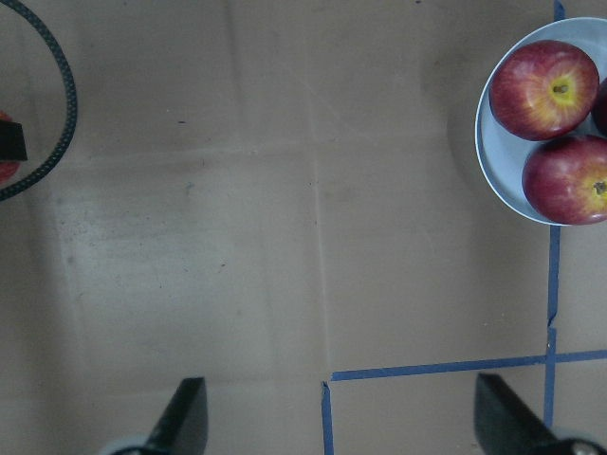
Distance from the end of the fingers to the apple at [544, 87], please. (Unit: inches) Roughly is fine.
The gap is 12 in.

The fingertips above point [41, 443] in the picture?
Yes.

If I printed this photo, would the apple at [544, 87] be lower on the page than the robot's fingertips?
No.

